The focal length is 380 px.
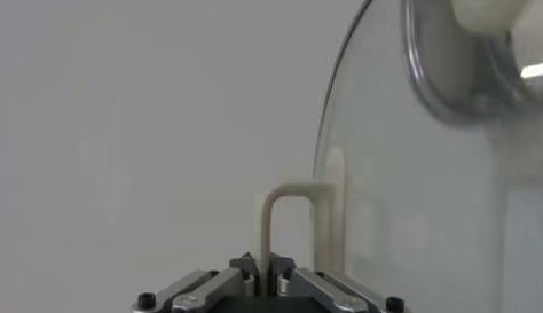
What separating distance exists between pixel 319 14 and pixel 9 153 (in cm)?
51.7

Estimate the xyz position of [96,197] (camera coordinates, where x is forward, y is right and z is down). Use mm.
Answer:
(556, -267, 63)

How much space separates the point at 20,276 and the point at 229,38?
0.488m

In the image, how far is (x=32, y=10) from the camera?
56.5 centimetres

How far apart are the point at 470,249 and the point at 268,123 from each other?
0.325 meters

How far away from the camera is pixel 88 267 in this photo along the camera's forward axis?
0.550 meters

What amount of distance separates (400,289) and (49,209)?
53.4 centimetres

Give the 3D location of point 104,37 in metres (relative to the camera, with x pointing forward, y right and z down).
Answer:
(0.562, -0.254, -0.181)

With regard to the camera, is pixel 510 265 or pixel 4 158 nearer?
pixel 510 265

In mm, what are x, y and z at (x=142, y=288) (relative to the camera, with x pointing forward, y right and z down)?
(544, -193, 197)

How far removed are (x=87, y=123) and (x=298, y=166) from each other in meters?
0.327

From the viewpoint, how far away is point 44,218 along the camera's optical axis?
0.556 m

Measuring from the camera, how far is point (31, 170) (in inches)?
22.06

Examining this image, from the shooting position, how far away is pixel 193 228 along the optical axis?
545 millimetres

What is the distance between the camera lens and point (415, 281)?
20.90 inches

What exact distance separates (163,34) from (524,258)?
0.575 metres

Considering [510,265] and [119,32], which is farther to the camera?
[119,32]

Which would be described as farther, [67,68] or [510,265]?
[67,68]

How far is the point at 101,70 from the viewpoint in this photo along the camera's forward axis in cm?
56.1

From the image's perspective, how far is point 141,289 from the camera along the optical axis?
0.544m

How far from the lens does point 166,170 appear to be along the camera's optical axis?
21.74 inches
